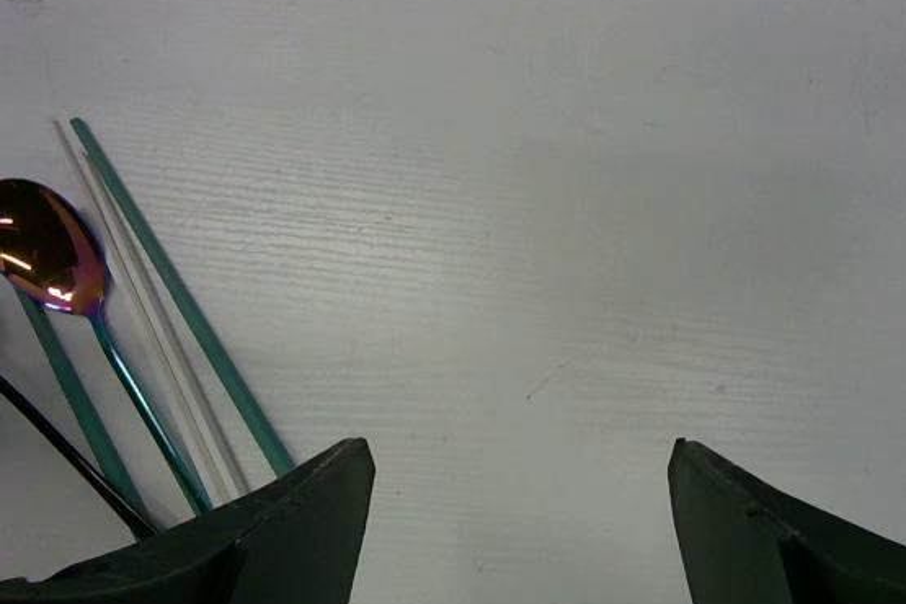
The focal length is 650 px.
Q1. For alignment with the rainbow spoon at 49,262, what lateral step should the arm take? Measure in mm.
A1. Left: 176 millimetres.

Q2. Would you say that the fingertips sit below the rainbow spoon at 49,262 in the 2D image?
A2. Yes.

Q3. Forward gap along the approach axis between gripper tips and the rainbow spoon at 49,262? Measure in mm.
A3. 103 millimetres.

